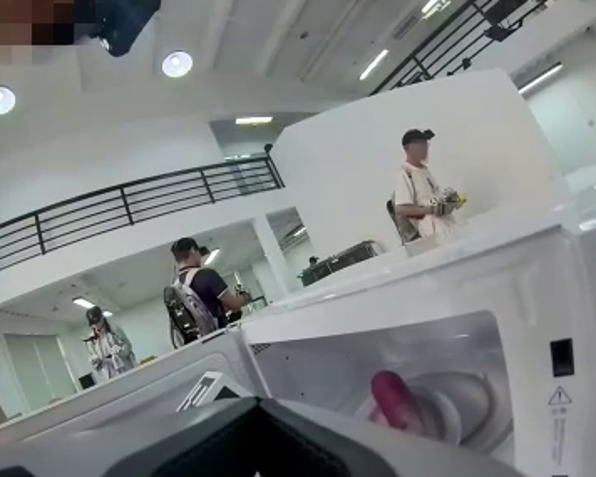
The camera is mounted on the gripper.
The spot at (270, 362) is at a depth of 1 ft.
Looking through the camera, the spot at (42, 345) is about 13 ft away.
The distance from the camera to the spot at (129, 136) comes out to 13 ft.
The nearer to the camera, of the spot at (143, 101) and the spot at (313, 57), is the spot at (143, 101).
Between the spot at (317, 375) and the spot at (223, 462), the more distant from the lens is the spot at (317, 375).
